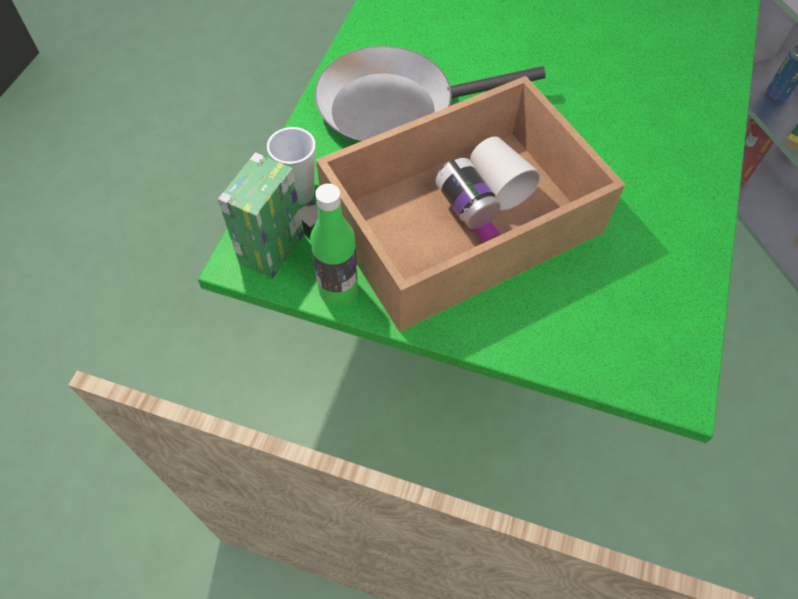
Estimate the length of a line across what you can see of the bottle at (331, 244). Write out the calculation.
Physical size ≈ 5.7 cm
Edges: (312, 246), (354, 243)
Size in pixels = √((354 - 312)² + (246 - 243)²) = 42 px
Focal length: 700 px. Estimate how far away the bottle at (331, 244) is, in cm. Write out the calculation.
Depth = focal length × physical size / size in pixels = 700 × 5.7 / 42 = 95.0 cm
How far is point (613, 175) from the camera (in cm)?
103.7
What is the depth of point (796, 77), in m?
1.86
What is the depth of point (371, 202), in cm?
115.2
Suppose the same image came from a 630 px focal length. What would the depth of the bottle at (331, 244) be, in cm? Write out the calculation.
Depth = focal length × physical size / size in pixels = 630 × 5.7 / 42 = 85.5 cm
